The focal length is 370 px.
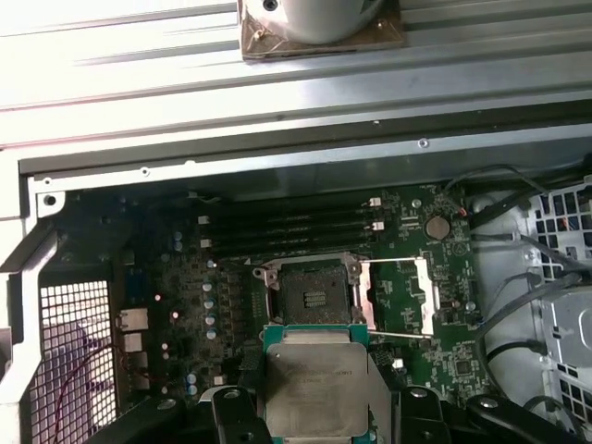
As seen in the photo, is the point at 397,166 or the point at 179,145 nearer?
the point at 179,145

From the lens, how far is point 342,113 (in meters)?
0.361

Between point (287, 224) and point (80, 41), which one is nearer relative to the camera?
point (287, 224)

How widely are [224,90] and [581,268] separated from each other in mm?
342

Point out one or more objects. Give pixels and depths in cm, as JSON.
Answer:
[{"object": "cover", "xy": [399, 298], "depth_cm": 32.0}]

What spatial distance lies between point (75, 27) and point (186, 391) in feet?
1.217

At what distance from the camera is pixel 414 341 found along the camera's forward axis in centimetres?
31.7

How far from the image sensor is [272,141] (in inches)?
7.08

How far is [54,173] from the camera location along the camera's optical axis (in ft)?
0.600

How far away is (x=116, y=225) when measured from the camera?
26.1 cm

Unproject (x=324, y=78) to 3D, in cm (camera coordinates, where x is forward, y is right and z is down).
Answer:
(36.2, 3.0, -14.6)

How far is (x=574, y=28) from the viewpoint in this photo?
1.138ft

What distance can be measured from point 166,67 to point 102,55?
6.7 cm

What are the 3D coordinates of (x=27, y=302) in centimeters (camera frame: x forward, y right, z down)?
(19.5, -14.3, 4.1)

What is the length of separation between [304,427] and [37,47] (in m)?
0.429

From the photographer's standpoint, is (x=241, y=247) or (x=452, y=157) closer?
(x=452, y=157)

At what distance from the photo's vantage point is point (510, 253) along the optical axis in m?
0.335

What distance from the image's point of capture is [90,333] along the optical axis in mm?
261
